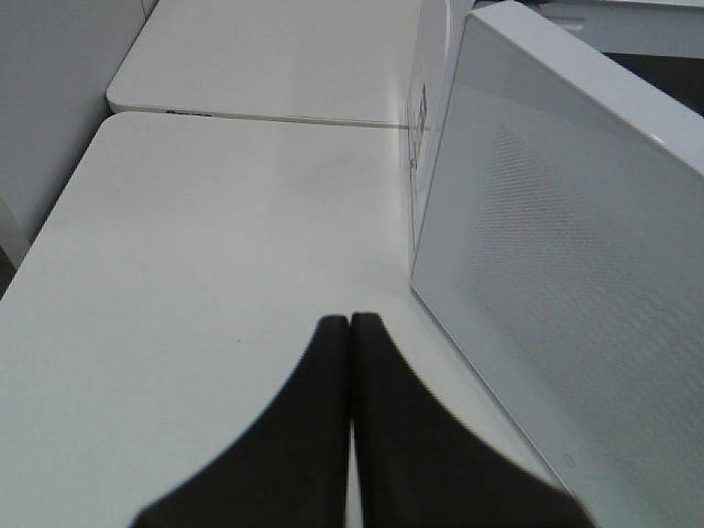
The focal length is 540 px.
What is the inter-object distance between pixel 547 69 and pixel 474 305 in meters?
0.183

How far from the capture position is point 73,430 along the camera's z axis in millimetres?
382

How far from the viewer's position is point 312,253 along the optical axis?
49.8cm

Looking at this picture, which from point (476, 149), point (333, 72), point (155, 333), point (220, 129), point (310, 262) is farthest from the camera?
point (333, 72)

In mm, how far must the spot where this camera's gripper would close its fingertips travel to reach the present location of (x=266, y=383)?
306

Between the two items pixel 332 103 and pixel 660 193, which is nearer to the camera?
pixel 660 193

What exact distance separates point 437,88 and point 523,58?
0.130 metres

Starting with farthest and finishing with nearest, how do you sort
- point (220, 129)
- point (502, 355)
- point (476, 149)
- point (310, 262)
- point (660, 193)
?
point (220, 129), point (310, 262), point (502, 355), point (476, 149), point (660, 193)

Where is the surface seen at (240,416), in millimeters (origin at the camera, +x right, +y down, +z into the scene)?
(-79, 127, 392)

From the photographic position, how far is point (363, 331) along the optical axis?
0.108 meters

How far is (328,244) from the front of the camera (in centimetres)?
50.6

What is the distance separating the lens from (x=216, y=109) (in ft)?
2.070

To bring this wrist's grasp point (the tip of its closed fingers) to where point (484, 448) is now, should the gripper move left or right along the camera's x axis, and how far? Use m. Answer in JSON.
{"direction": "right", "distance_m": 0.017}

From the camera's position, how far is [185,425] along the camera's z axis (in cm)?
38.6

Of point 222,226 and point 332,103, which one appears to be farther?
point 332,103

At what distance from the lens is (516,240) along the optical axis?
324mm

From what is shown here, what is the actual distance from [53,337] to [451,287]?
1.026ft

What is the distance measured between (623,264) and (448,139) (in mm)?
133

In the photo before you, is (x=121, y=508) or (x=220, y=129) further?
(x=220, y=129)

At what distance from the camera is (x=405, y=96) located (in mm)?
660

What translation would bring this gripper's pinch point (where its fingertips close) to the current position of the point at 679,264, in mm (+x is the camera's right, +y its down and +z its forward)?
(140, -21, 113)

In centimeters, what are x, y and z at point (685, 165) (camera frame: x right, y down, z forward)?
(13.0, -2.9, 21.3)

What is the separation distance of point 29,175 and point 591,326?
47.9 cm

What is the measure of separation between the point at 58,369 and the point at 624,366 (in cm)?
38.4

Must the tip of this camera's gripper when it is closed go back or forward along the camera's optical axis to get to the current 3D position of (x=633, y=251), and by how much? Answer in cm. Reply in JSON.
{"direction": "forward", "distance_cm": 13.1}

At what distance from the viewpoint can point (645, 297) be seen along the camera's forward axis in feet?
0.836

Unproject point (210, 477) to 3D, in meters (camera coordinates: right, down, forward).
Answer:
(-0.016, 0.028, 0.064)
